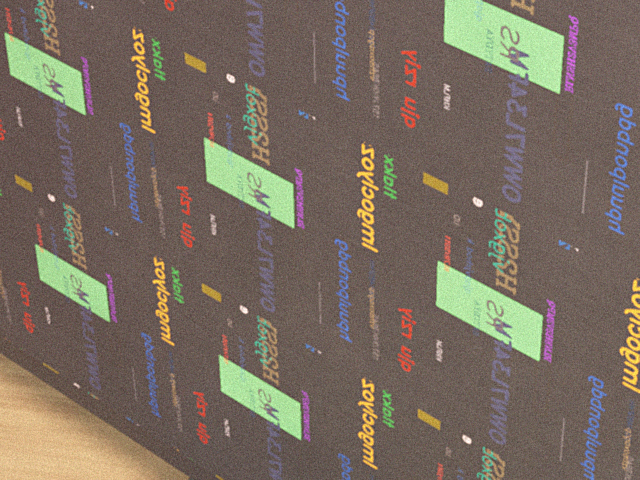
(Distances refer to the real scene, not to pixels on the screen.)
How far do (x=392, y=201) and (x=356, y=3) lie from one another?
63 millimetres

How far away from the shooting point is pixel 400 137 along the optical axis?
53.3 cm

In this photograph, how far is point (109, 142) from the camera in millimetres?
634

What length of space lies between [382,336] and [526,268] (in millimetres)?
74

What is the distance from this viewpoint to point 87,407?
0.740m

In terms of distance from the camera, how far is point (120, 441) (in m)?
0.853

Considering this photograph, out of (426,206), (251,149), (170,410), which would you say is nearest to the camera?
(426,206)

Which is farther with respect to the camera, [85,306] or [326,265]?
[85,306]

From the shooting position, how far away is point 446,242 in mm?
543

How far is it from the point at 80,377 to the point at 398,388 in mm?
178

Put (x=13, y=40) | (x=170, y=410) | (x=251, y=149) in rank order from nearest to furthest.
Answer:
(x=251, y=149) → (x=13, y=40) → (x=170, y=410)

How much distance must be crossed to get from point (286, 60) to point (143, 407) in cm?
20.3

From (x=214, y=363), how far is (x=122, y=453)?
201 millimetres

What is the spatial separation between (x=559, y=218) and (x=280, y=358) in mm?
152

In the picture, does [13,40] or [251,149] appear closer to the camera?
[251,149]

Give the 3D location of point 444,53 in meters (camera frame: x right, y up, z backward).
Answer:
(0.032, 0.049, -0.504)

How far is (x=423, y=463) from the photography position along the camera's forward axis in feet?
1.987

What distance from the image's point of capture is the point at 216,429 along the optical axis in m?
0.682

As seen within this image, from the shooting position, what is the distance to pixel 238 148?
58.7 centimetres

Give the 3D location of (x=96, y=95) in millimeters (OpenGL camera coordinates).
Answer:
(-72, 47, -625)

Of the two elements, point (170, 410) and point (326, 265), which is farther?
point (170, 410)

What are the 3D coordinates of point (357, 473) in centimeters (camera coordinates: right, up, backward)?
(1.2, -7.7, -63.4)

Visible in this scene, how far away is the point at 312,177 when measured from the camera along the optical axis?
57.0cm
